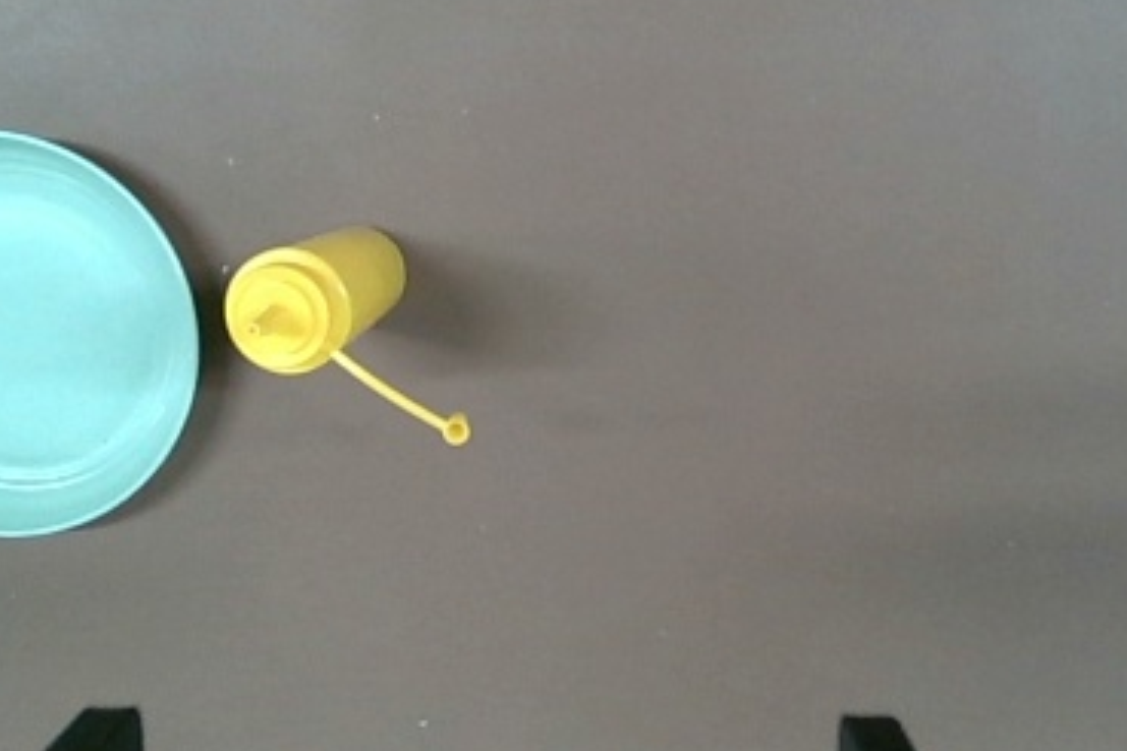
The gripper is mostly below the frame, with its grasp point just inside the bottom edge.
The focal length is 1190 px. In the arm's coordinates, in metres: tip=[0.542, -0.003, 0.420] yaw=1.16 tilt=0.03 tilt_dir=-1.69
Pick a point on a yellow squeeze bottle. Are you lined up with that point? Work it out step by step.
Yellow squeeze bottle: pixel (303, 297)
Going straight down, the gripper lands at: (571, 325)
Error right in the picture ≈ -0.096 m
Error up in the picture ≈ 0.031 m
Picture right, in the arm's axes = (cos(yaw), sin(yaw)) = (cos(1.16), sin(1.16)) = (0.399, 0.917)
Picture up, in the arm's axes = (-sin(yaw), cos(yaw)) = (-0.917, 0.399)
Move = error right × picture right + error up × picture up = -0.096 × (0.399, 0.917) + 0.031 × (-0.917, 0.399) = (-0.067, -0.076) m
New position = tip + move = (0.542, -0.003) + (-0.067, -0.076) = (0.475, -0.079) m
Distance to move = √((-0.067)² + (-0.076)²) = 0.101 m
Lined up (within 0.02 m)? 0.101 ≥ 0.02, so no
